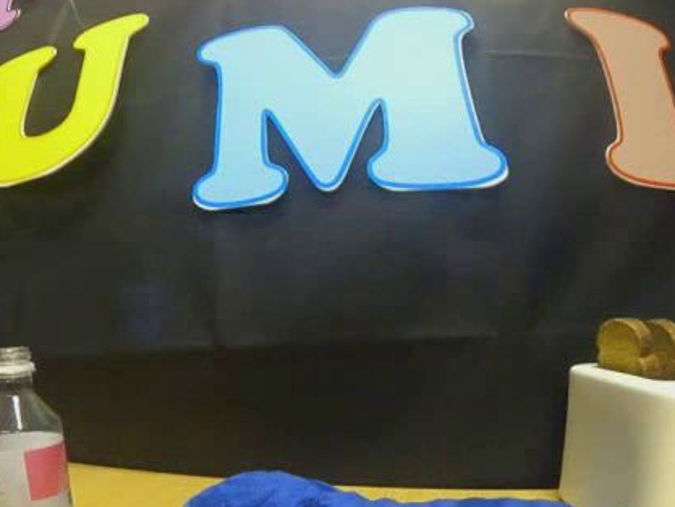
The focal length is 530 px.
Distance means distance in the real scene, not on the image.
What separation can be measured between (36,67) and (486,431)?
35.69 inches

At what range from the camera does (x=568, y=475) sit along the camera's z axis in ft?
1.463

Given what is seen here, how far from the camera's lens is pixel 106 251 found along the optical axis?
62.5 cm

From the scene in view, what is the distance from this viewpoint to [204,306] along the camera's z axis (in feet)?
1.937

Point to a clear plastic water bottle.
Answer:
(29, 489)

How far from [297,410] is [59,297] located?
0.369m

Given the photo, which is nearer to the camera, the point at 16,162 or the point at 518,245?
the point at 518,245

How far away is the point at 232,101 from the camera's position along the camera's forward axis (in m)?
0.641

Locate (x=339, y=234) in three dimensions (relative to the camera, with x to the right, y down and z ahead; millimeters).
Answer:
(2, -25, 582)

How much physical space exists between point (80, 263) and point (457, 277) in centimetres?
47.4

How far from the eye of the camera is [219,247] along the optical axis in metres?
0.601

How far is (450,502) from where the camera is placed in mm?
400

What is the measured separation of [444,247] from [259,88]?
1.074 feet

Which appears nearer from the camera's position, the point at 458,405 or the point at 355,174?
the point at 458,405

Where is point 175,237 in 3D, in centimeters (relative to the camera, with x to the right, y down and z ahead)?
(-19.5, -2.9, 61.2)

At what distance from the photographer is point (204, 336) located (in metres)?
0.584

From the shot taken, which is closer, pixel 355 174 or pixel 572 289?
pixel 572 289

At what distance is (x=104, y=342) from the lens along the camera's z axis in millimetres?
603
